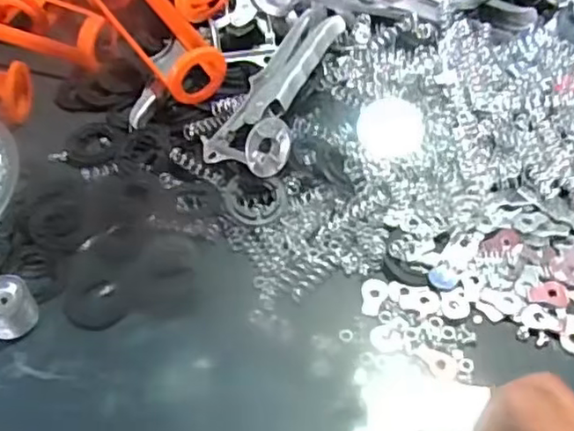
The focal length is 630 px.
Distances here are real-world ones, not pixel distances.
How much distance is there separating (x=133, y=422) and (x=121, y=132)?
0.854ft

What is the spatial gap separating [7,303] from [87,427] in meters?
0.101

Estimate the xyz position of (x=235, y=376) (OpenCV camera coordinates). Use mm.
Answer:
(-34, 105, 410)

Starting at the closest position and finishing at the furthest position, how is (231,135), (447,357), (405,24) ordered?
1. (447,357)
2. (231,135)
3. (405,24)

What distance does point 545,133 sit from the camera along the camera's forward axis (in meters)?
0.476

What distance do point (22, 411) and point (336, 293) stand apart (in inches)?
8.59

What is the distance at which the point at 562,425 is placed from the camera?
282 millimetres

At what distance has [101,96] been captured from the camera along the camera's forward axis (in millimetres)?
589

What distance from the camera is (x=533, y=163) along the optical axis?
1.550 feet

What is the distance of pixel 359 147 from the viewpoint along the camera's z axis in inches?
19.44

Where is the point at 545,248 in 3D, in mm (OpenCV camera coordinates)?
(187, 24, 454)

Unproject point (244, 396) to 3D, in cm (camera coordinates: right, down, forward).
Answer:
(-2.8, 11.7, 40.5)

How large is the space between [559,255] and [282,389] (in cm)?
22.0

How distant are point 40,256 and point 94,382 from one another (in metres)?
0.114

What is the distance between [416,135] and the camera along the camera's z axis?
489 mm

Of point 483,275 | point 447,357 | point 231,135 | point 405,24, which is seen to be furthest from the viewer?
point 405,24

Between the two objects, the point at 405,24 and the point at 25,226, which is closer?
the point at 25,226

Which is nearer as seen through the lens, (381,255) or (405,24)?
(381,255)

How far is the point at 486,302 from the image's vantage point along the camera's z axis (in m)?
0.433

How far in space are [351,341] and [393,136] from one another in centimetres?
16.9

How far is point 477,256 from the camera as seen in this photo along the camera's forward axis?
458 millimetres

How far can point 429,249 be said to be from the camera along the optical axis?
464mm

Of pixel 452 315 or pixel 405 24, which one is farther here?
pixel 405 24
